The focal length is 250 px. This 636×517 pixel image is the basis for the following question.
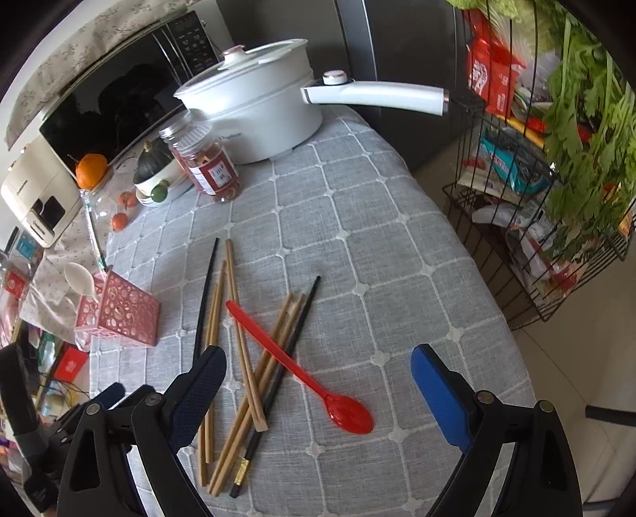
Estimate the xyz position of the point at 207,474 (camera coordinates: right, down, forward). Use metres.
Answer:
(-0.116, 0.201, 0.172)

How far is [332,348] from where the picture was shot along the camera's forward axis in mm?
216

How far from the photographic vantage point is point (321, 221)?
286 mm

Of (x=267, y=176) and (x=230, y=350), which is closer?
(x=230, y=350)

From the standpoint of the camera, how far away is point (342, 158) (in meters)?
0.334

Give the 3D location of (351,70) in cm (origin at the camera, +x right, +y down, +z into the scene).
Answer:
(6.7, -44.8, 38.0)

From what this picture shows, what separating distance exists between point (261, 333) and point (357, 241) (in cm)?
13.9

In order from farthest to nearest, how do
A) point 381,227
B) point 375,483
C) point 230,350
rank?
point 381,227 → point 230,350 → point 375,483

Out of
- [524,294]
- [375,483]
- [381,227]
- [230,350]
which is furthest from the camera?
[524,294]

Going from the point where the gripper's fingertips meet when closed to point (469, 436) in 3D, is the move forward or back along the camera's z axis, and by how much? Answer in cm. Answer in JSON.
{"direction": "back", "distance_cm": 7.5}

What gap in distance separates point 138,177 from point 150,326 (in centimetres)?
29.9

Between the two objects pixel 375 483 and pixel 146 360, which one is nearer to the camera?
pixel 375 483

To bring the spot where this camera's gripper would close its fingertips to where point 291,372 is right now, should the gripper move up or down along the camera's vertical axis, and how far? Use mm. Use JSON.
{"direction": "down", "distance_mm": 49}

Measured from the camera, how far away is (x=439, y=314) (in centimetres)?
20.5

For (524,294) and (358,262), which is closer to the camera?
(358,262)

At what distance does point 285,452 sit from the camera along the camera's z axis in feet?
0.580

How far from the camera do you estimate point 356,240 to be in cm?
26.3

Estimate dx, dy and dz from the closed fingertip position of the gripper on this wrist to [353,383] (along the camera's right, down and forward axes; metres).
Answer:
(0.028, 0.053, 0.067)

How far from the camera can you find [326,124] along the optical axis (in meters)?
0.386

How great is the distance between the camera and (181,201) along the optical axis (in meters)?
0.382

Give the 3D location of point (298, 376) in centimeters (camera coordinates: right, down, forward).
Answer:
(-1.9, 8.4, 20.4)

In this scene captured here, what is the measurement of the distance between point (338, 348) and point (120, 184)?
0.540 m

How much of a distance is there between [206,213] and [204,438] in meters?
0.312

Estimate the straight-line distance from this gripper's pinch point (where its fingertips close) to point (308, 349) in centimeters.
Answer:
9.6

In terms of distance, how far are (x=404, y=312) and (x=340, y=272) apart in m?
0.077

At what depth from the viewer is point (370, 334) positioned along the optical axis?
0.214m

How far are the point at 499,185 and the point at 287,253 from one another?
31.4cm
